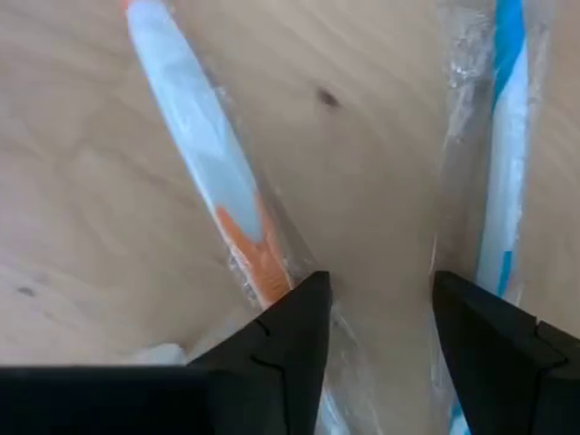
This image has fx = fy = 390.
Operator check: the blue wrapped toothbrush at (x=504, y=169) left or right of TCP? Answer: right
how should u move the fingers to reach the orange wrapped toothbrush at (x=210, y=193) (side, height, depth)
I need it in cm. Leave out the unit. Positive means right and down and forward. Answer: -4.6, -2.5, 0.5
